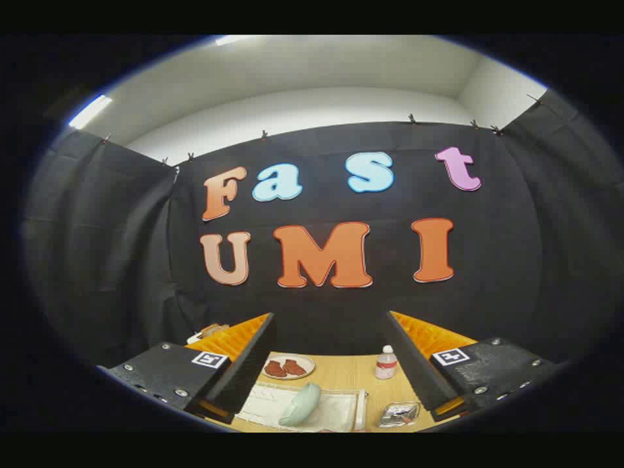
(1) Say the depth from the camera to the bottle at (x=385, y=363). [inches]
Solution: Somewhere near 20.7 in.
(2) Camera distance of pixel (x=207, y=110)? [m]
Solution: Its depth is about 1.171 m.
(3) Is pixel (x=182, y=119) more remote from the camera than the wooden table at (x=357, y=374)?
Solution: Yes.
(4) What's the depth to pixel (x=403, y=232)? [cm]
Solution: Pixel (x=403, y=232) sits about 70.5 cm away.
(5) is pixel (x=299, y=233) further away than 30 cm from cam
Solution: Yes.
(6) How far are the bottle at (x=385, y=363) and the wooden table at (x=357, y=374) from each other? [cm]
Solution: Roughly 12.6 cm in a straight line.
